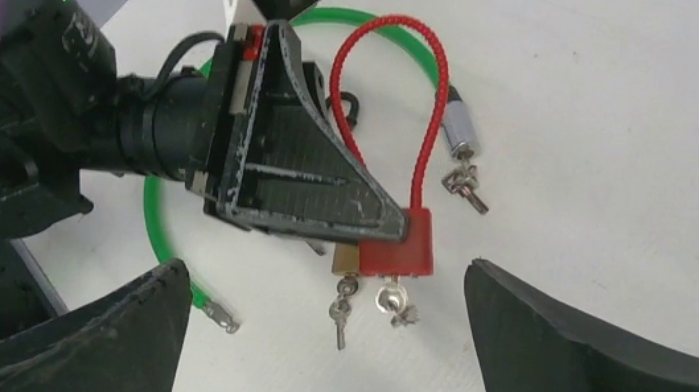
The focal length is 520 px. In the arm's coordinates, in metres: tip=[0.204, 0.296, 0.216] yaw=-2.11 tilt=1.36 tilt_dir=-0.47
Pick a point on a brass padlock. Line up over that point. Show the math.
Brass padlock: at (345, 257)
Going straight down, the gripper lands at: (441, 376)
Error right in the image ≈ -0.057 m
Error up in the image ≈ 0.081 m
Image right, in the arm's axes = (cos(yaw), sin(yaw)) = (cos(-2.11), sin(-2.11)) = (-0.513, -0.858)
Image up, in the arm's axes = (-sin(yaw), cos(yaw)) = (0.858, -0.513)
Move = error right · image right + error up · image up = -0.057 · (-0.513, -0.858) + 0.081 · (0.858, -0.513) = (0.099, 0.007) m
Goal = tip + move = (0.204, 0.296) + (0.099, 0.007) = (0.303, 0.303) m
Distance to move = √(0.099² + 0.007²) = 0.099 m
Lined up before moving (within 0.02 m)? 0.099 ≥ 0.02, so no
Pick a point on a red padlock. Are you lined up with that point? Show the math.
Red padlock: at (400, 250)
Going straight down, the gripper lands at: (441, 376)
Error right in the image ≈ 0.004 m
Error up in the image ≈ 0.038 m
Image right, in the arm's axes = (cos(yaw), sin(yaw)) = (cos(-2.11), sin(-2.11)) = (-0.513, -0.858)
Image up, in the arm's axes = (-sin(yaw), cos(yaw)) = (0.858, -0.513)
Move = error right · image right + error up · image up = 0.004 · (-0.513, -0.858) + 0.038 · (0.858, -0.513) = (0.031, -0.023) m
Goal = tip + move = (0.204, 0.296) + (0.031, -0.023) = (0.235, 0.273) m
Distance to move = √(0.031² + (-0.023)²) = 0.039 m
Lined up (within 0.02 m)? 0.039 ≥ 0.02, so no
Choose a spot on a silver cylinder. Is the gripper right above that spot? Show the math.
Silver cylinder: at (461, 128)
Going straight down, the gripper lands at: (441, 376)
Error right in the image ≈ 0.033 m
Error up in the image ≈ 0.163 m
Image right, in the arm's axes = (cos(yaw), sin(yaw)) = (cos(-2.11), sin(-2.11)) = (-0.513, -0.858)
Image up, in the arm's axes = (-sin(yaw), cos(yaw)) = (0.858, -0.513)
Move = error right · image right + error up · image up = 0.033 · (-0.513, -0.858) + 0.163 · (0.858, -0.513) = (0.123, -0.112) m
Goal = tip + move = (0.204, 0.296) + (0.123, -0.112) = (0.327, 0.184) m
Distance to move = √(0.123² + (-0.112)²) = 0.166 m
Lined up (within 0.02 m)? 0.166 ≥ 0.02, so no
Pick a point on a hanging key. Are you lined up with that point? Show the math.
Hanging key: at (339, 315)
Going straight down, the gripper lands at: (441, 376)
Error right in the image ≈ -0.066 m
Error up in the image ≈ 0.044 m
Image right, in the arm's axes = (cos(yaw), sin(yaw)) = (cos(-2.11), sin(-2.11)) = (-0.513, -0.858)
Image up, in the arm's axes = (-sin(yaw), cos(yaw)) = (0.858, -0.513)
Move = error right · image right + error up · image up = -0.066 · (-0.513, -0.858) + 0.044 · (0.858, -0.513) = (0.072, 0.034) m
Goal = tip + move = (0.204, 0.296) + (0.072, 0.034) = (0.276, 0.330) m
Distance to move = √(0.072² + 0.034²) = 0.080 m
Lined up (within 0.02 m)? 0.080 ≥ 0.02, so no
